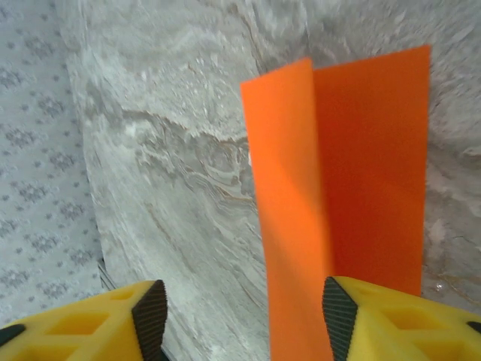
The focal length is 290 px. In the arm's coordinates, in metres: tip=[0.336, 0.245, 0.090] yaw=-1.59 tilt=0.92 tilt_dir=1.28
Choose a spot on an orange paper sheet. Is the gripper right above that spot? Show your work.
Orange paper sheet: pixel (338, 133)
Where the gripper would land: (356, 237)
Gap right in the image ≈ -0.008 m
Gap up in the image ≈ 0.046 m
Image right, in the arm's axes = (cos(yaw), sin(yaw)) = (cos(-1.59), sin(-1.59)) = (-0.019, -1.000)
Image up, in the arm's axes = (-sin(yaw), cos(yaw)) = (1.000, -0.019)
Move = gap right × image right + gap up × image up = -0.008 × (-0.019, -1.000) + 0.046 × (1.000, -0.019) = (0.046, 0.007) m
New position = tip + move = (0.336, 0.245) + (0.046, 0.007) = (0.382, 0.252) m
Distance to move = √(0.046² + 0.007²) = 0.047 m
Lined up (within 0.02 m)? 0.047 ≥ 0.02, so no
